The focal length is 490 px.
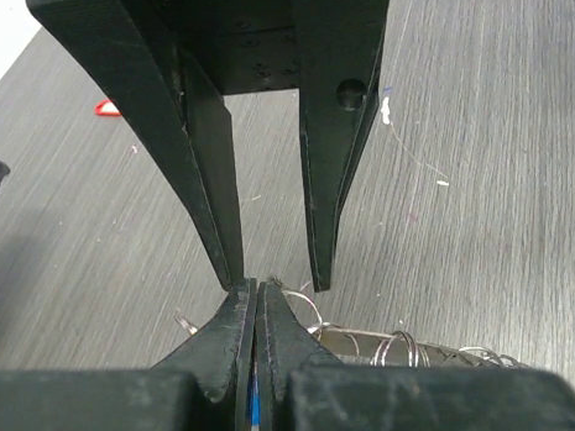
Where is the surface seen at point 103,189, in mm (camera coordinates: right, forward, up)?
(-180, 466, 25)

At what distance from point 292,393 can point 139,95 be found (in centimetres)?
11.1

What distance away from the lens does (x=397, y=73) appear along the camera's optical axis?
438mm

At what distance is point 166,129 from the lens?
0.460ft

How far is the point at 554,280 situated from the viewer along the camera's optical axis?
29.6cm

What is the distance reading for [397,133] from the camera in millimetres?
398

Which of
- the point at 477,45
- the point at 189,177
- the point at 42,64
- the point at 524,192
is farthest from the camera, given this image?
the point at 42,64

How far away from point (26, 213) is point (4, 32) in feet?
1.214

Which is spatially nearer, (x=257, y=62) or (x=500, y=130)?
(x=257, y=62)

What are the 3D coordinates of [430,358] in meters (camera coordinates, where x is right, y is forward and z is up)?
(0.086, 0.292, -0.086)

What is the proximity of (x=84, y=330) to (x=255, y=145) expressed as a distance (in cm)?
21.4

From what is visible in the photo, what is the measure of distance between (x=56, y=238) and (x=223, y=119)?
0.329m

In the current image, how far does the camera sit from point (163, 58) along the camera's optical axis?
0.127m

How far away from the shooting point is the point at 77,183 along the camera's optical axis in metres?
0.483

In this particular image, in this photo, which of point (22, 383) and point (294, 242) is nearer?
point (22, 383)

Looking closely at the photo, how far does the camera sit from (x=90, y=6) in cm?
10.6

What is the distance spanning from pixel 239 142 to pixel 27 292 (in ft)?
0.764

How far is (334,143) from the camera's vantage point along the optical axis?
14.2 cm

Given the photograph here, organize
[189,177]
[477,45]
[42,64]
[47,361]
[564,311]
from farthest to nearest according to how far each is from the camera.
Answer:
[42,64] > [477,45] > [47,361] > [564,311] > [189,177]

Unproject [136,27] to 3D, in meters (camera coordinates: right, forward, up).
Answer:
(-0.035, 0.113, 0.044)

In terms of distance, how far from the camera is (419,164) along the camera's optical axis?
37.4cm

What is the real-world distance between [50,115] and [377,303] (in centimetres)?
46.4
